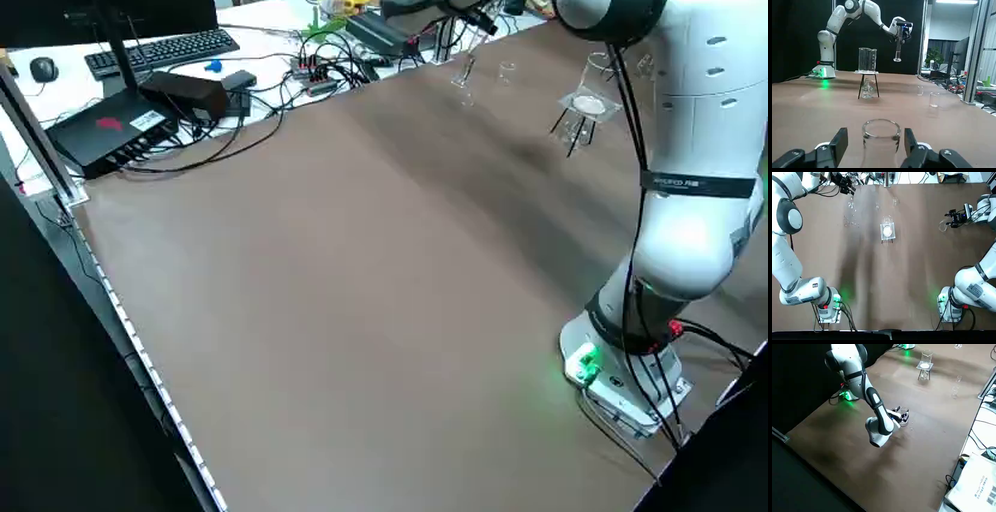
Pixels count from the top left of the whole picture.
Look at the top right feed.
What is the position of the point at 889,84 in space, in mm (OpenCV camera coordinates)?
(42, 2, 1085)

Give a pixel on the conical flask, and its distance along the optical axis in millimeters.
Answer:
[881, 140], 104 millimeters

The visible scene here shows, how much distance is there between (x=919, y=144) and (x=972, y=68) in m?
0.695

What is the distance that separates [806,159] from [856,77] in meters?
1.286

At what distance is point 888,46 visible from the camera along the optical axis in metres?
1.794

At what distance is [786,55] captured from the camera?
3.196ft

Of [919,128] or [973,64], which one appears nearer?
[919,128]

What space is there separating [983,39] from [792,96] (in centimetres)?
94.7

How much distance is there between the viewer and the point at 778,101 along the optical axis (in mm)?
566

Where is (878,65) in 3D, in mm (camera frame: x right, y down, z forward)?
(-75, -263, 1851)

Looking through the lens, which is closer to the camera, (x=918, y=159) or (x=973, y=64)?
(x=918, y=159)

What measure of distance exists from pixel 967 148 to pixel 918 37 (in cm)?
165.0

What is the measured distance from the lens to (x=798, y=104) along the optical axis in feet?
1.789

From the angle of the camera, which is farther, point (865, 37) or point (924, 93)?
point (865, 37)

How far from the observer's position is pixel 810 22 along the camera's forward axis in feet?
3.972

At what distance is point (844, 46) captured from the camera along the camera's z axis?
5.902ft

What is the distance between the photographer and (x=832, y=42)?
3.738ft

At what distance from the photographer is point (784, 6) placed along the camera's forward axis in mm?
930
